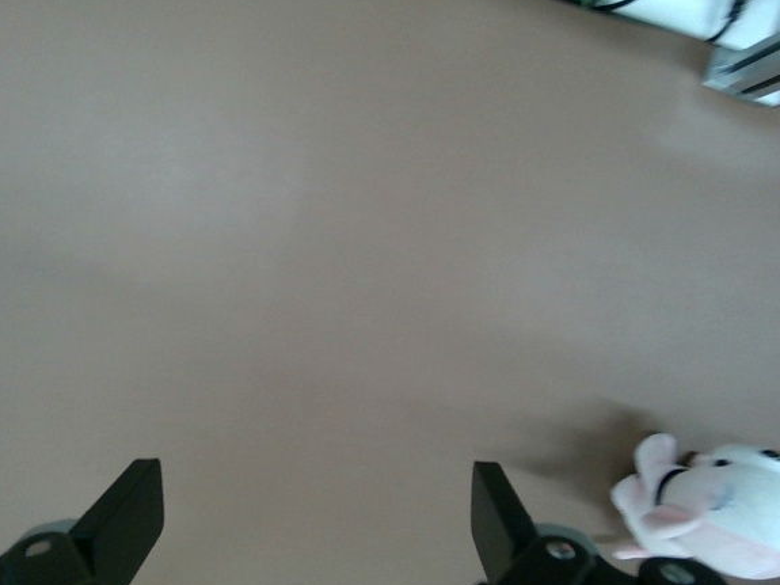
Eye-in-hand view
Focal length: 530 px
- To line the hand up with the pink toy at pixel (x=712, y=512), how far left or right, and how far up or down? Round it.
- Shift 31 cm to the right and 14 cm down.
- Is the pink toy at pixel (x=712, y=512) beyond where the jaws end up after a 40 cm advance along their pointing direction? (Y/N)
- N
